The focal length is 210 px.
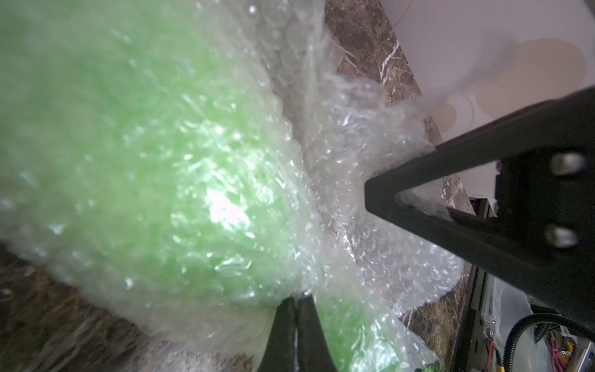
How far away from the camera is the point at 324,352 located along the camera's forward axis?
6.3 centimetres

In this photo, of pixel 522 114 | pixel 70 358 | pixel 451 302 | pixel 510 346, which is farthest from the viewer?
pixel 510 346

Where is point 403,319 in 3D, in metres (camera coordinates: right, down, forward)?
(0.112, 0.130, 0.215)

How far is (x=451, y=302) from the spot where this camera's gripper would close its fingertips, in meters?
0.289

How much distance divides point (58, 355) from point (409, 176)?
0.166m

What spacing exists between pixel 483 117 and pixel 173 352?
19.21 inches

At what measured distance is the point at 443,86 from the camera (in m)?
0.361

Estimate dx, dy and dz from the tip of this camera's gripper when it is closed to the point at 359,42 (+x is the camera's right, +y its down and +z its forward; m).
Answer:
(0.077, -0.210, 0.152)

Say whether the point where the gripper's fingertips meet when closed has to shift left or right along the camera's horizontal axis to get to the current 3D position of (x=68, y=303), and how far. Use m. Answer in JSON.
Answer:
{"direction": "left", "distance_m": 0.099}

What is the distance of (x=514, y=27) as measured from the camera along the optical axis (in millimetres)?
278

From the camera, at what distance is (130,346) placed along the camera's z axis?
0.099 meters

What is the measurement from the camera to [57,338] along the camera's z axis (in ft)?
0.288

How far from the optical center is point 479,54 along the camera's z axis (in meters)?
0.313

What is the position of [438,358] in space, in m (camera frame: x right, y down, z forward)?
(0.166, 0.186, 0.238)

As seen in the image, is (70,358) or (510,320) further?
(510,320)

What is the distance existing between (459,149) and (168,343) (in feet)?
0.516

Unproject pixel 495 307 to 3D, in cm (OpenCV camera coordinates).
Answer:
(32.4, 18.4, 33.5)

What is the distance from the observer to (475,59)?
12.52 inches

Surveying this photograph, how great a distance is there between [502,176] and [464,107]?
353 millimetres

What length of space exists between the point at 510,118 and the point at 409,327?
225 mm

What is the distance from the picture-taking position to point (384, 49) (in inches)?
10.83

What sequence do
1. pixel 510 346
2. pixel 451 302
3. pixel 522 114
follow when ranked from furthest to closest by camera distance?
pixel 510 346, pixel 451 302, pixel 522 114

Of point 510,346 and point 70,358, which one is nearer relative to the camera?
point 70,358

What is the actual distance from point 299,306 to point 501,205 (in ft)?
0.329

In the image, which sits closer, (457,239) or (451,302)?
(457,239)

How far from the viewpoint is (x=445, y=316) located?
0.261 meters

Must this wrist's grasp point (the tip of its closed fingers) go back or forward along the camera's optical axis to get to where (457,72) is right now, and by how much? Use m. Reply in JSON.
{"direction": "forward", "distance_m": 0.243}
